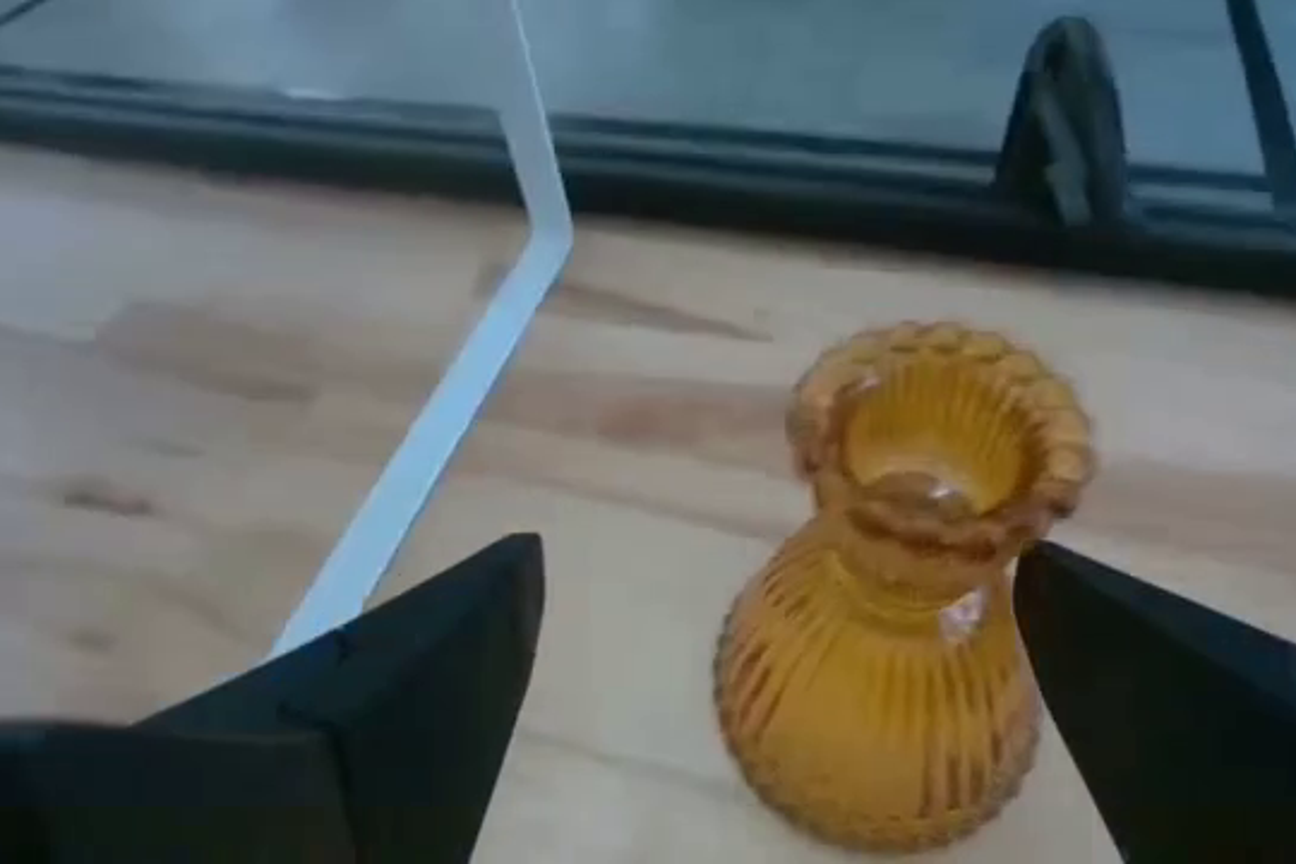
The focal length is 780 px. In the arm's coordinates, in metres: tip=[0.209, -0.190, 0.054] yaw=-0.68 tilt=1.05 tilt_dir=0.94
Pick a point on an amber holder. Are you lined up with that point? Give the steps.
Amber holder: pixel (906, 589)
Going straight down, the gripper lands at: (788, 686)
Error right in the image ≈ 0.016 m
Error up in the image ≈ -0.004 m
Image right, in the arm's axes = (cos(yaw), sin(yaw)) = (cos(-0.68), sin(-0.68)) = (0.778, -0.629)
Image up, in the arm's axes = (-sin(yaw), cos(yaw)) = (0.629, 0.778)
Move = error right × image right + error up × image up = 0.016 × (0.778, -0.629) + (-0.004) × (0.629, 0.778) = (0.010, -0.013) m
New position = tip + move = (0.209, -0.190) + (0.010, -0.013) = (0.219, -0.203) m
Distance to move = √(0.010² + (-0.013)²) = 0.016 m
Lined up (within 0.02 m)? 0.016 < 0.02, so yes
